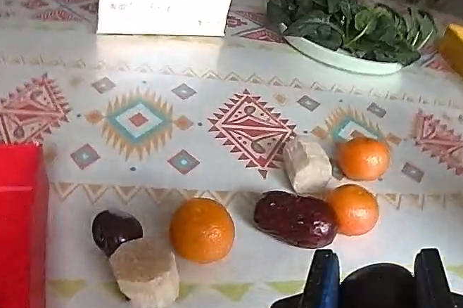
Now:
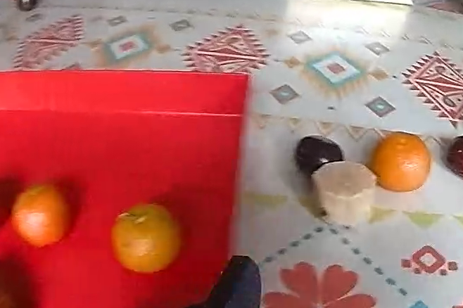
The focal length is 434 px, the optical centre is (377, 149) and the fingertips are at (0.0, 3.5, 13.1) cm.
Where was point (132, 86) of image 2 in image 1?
out of view
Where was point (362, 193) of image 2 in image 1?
[158, 276]
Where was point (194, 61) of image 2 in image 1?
out of view
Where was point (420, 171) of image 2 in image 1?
[222, 240]
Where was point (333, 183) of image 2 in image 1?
[126, 269]
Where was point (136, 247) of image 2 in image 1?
out of view
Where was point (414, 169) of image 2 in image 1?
[215, 239]
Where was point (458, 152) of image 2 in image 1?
[264, 211]
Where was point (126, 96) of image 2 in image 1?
out of view
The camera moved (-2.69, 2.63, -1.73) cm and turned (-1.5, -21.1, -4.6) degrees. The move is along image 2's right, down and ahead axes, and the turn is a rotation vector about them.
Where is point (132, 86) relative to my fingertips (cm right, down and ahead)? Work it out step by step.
Match in image 1: out of view, so can't triangulate
Depth ≈ 24.8 cm
Right of the camera ≈ -15.9 cm
Down from the camera ≈ -4.1 cm
Offset = (right, down, depth) - fingertips = (-15.9, -4.1, 24.8) - (0.0, 3.5, 13.1) = (-15.9, -7.6, 11.7) cm
Between the fingers? no
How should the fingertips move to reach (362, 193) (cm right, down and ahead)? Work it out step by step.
Match in image 1: (158, 276)
Lens distortion: too large to triangulate
Depth ≈ 22.1 cm
Right of the camera = (x - centre x) * depth / focal length = (362 - 377) * 22.1 / 434 = -0.8 cm
Down from the camera = (y - centre y) * depth / focal length = (193 - 149) * 22.1 / 434 = 2.2 cm
Offset = (right, down, depth) - fingertips = (-0.8, 2.2, 22.1) - (0.0, 3.5, 13.1) = (-0.8, -1.3, 9.0) cm
Between the fingers? no
